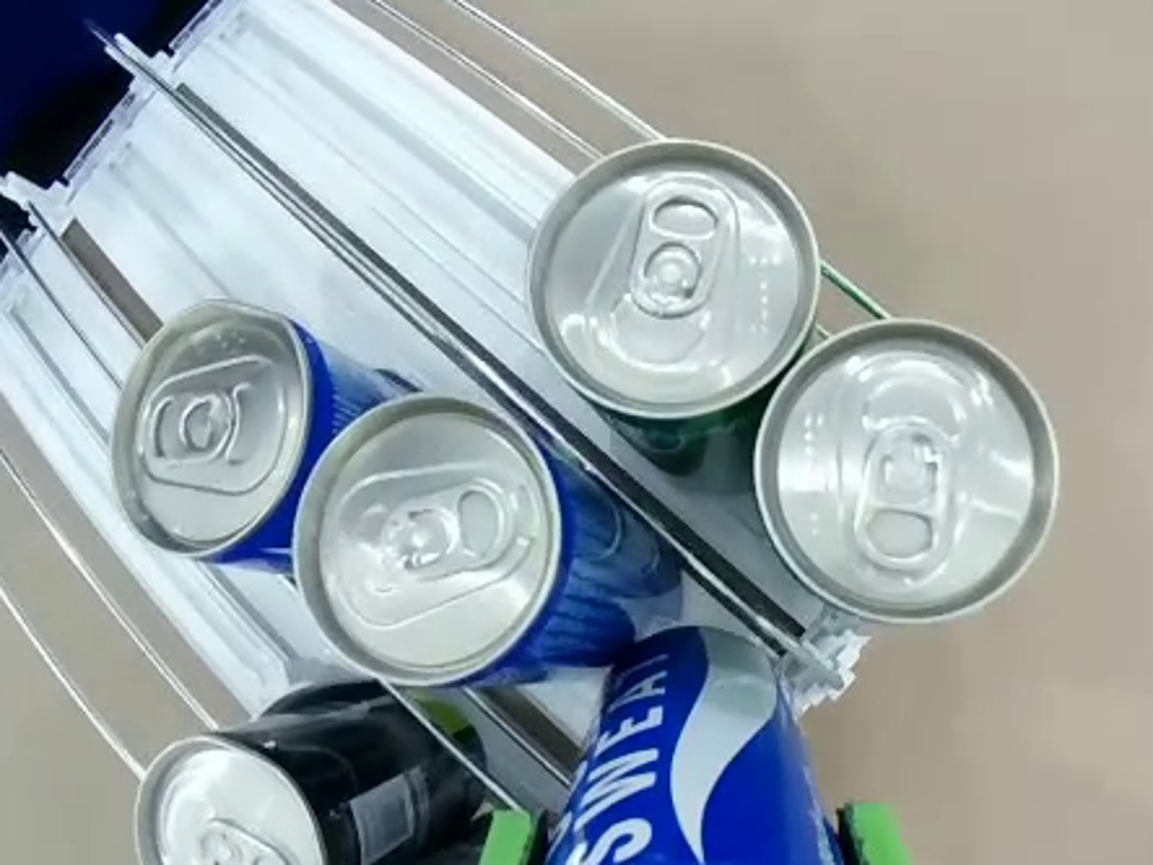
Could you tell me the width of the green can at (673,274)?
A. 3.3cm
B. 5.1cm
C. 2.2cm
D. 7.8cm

B

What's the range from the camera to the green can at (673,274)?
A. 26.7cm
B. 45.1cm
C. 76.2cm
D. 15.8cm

D

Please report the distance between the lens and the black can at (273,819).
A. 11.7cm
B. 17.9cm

B

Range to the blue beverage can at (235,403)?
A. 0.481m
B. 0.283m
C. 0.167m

C

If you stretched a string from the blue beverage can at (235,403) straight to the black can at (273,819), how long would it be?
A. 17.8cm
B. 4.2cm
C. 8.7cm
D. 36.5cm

C

